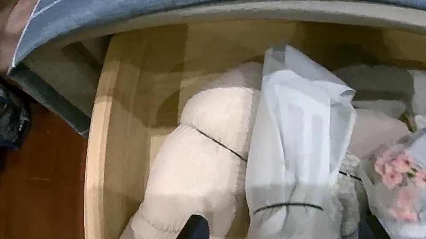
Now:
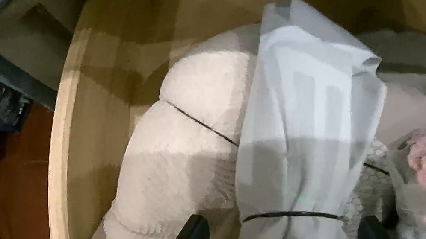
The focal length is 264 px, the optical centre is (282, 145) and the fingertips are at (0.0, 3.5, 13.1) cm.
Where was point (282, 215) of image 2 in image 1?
[282, 205]
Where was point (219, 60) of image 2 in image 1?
[231, 94]
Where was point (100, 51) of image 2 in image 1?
[126, 79]
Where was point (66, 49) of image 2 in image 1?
[97, 76]
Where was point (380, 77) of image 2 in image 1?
[353, 104]
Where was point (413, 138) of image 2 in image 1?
[380, 151]
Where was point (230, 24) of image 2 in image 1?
[232, 59]
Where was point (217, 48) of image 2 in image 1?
[229, 84]
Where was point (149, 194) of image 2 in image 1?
[176, 198]
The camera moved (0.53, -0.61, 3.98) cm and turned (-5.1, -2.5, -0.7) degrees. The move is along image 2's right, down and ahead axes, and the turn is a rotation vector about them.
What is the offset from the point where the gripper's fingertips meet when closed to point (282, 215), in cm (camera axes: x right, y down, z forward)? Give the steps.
Match in image 1: (282, 205)
Lens distortion: small
Without the rotation = (282, 205) rotated by (5.1, 2.5, 0.7) degrees = (293, 181)
Shift in y = 181 - 215 = -34 px
Pixels from centre = 181 - 145 = 36 px
Depth = (focal length * move down - pixels from centre * move ahead) / shift = (264 * (-0.61) - 36 * 3.98) / (-34) = (-161.04 - 143.28) / (-34) = -304.32 / (-34) = 9.0 cm
Right of the camera = (x - centre x) * depth / focal length = (282 - 282) * 9.0 / 264 = 0.0 cm
Down from the camera = (y - centre y) * depth / focal length = (215 - 145) * 9.0 / 264 = 2.4 cm
Offset = (right, down, depth) - fingertips = (0.0, 2.4, 9.0) - (0.0, 3.5, 13.1) = (0.0, -1.1, -4.1) cm
Would closing now pinch that exact spot? no
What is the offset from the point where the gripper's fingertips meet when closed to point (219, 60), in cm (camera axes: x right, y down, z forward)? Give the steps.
Match in image 1: (231, 94)
Lens distortion: too large to triangulate
Depth by eye ~ 11.8 cm
Right of the camera ~ -3.0 cm
Down from the camera ~ -4.0 cm
Offset = (right, down, depth) - fingertips = (-3.0, -4.0, 11.8) - (0.0, 3.5, 13.1) = (-3.0, -7.5, -1.3) cm
Would closing now pinch that exact spot? no
